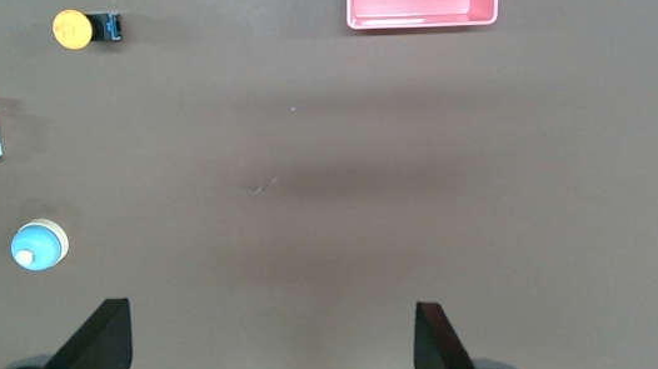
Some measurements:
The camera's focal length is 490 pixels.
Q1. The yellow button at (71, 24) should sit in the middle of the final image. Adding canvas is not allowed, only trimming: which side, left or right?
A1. right

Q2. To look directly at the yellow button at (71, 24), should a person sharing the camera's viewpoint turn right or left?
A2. left

